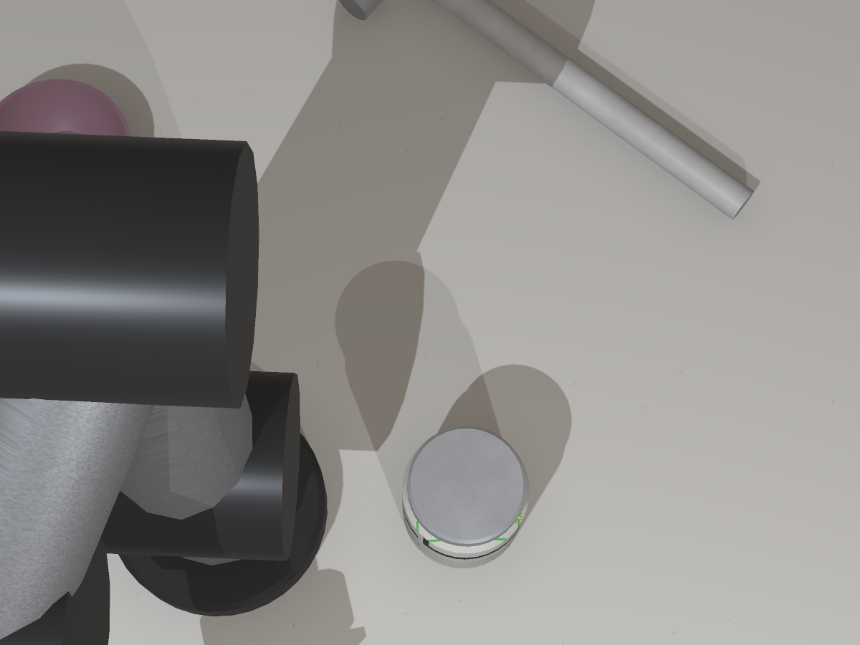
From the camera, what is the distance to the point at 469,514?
969 millimetres

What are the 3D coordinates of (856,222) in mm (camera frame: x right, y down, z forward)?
(305, -71, 1128)

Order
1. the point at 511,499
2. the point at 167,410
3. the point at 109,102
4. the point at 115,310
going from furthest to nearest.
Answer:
the point at 109,102 → the point at 511,499 → the point at 167,410 → the point at 115,310

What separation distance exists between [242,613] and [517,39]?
17.64 inches

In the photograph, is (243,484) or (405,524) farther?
(405,524)

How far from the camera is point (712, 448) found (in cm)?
108.0

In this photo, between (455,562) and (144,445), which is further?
(455,562)

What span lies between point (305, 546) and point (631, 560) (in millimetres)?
219

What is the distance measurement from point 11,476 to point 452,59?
0.608m

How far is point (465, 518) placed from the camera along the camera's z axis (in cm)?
96.8

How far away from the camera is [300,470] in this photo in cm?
103.7

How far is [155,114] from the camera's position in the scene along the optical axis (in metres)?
1.146

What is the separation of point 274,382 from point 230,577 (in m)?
0.189

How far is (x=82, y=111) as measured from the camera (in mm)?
1129

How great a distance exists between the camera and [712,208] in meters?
1.130

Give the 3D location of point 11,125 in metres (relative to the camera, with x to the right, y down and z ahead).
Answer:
(-0.297, -0.140, 1.121)

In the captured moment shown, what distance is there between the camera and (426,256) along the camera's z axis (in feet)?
3.665
